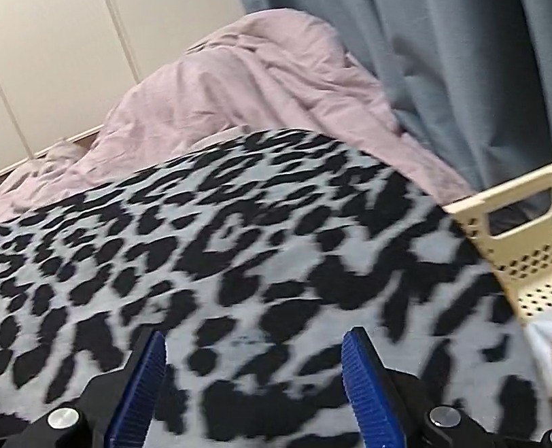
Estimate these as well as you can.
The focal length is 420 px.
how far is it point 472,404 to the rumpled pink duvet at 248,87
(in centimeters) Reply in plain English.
From point 472,404 to the rumpled pink duvet at 248,87 it is 75.7 centimeters.
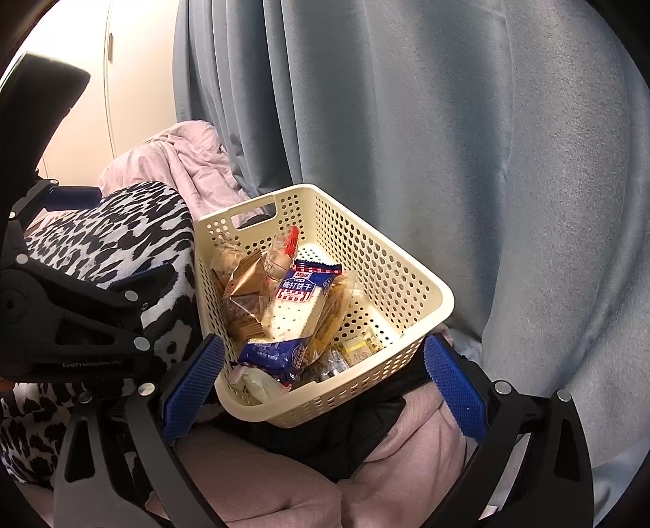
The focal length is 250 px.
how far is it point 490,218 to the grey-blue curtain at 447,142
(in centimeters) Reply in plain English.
From point 490,218 to the grey-blue curtain at 447,142 it is 8.8 centimeters.
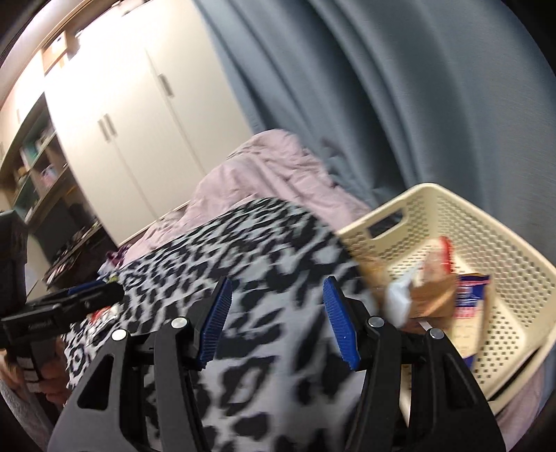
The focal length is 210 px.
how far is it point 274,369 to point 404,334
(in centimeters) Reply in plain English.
From point 274,369 to point 404,334 it is 9.2 centimeters.
